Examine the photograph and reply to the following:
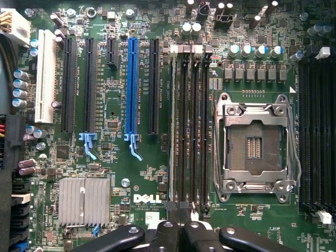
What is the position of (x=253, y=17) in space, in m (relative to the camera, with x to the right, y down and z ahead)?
(0.084, -0.108, 0.199)

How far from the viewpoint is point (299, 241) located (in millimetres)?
194

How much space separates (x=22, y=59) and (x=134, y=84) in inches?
4.58

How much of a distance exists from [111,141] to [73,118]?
43 mm

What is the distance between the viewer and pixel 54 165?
7.82 inches

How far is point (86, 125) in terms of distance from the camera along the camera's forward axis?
193 millimetres

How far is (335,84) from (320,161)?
7.6 cm

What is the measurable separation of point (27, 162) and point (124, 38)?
15.0 centimetres

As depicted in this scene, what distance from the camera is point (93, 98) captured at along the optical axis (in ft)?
0.649

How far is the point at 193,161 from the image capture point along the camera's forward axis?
19.5 centimetres

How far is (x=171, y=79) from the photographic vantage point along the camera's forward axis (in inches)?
7.81

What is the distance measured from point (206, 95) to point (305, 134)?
0.103 m

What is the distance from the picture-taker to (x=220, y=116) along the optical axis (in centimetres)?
19.7

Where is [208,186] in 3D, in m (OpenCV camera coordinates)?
(0.039, 0.055, 0.195)

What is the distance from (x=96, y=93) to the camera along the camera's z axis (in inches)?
7.94

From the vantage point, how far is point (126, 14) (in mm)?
203

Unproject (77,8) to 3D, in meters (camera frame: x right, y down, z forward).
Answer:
(-0.090, -0.120, 0.205)

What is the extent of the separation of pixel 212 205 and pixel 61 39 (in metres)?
0.212
